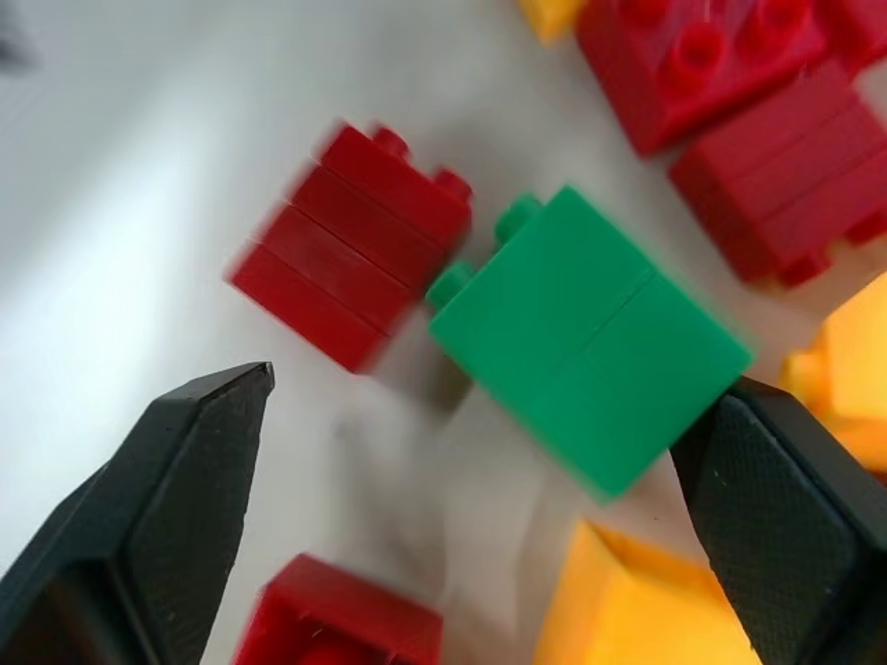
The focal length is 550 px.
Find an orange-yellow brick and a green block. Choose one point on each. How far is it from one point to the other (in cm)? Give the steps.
Orange-yellow brick: at (629, 606), depth ≈ 8.5 cm
Green block: at (602, 356), depth ≈ 8.1 cm
Difference across the image ≈ 4.0 cm
Depth difference = 8.5 - 8.1 = 0.4 cm
Straight-line distance = √(difference across the image² + depth difference²) = √(4.0² + 0.4²) = 4.0 cm
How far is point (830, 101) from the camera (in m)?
0.096
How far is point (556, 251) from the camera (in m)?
0.083
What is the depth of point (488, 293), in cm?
8.4
